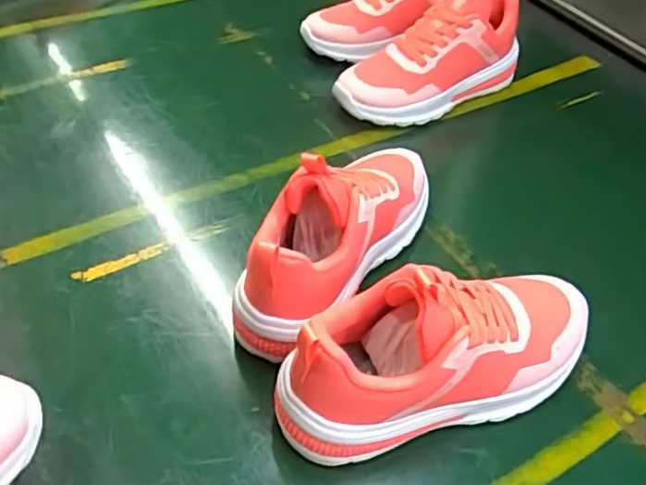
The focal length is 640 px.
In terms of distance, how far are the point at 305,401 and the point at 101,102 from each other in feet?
1.424

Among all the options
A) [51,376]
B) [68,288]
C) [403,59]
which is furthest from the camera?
[403,59]

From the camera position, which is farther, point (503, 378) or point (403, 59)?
point (403, 59)

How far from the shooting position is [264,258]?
1.331 ft

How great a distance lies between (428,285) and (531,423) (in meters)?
0.162

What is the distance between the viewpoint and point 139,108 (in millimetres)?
672

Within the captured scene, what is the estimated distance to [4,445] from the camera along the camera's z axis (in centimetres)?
34.7

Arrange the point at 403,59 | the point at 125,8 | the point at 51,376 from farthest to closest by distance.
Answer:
the point at 125,8 > the point at 403,59 > the point at 51,376

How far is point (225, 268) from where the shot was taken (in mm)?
532

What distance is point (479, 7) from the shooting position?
64.7cm

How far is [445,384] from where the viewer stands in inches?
15.05

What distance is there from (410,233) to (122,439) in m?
0.279

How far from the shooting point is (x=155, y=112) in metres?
0.669

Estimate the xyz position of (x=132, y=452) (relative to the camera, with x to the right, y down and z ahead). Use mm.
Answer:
(-124, 136, 418)

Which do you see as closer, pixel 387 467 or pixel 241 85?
pixel 387 467

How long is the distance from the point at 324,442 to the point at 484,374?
113 mm

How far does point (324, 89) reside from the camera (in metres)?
0.721

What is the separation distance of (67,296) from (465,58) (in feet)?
1.479

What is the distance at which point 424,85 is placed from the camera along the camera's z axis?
2.171 feet

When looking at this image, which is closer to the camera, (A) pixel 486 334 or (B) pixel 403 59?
(A) pixel 486 334

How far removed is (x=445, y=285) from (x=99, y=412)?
24.7 centimetres

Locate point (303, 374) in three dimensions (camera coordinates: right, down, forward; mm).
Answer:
(-11, 78, 377)

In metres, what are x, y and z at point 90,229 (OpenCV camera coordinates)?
(-0.199, -0.011, 0.550)
